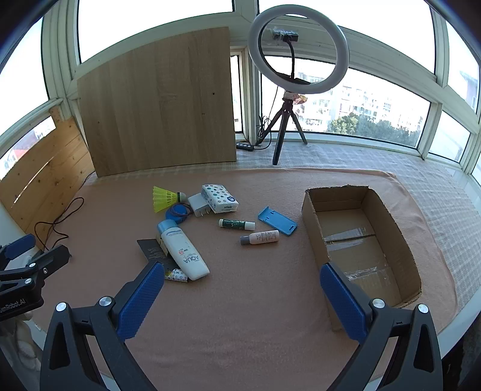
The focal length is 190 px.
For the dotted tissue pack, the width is 53 millimetres.
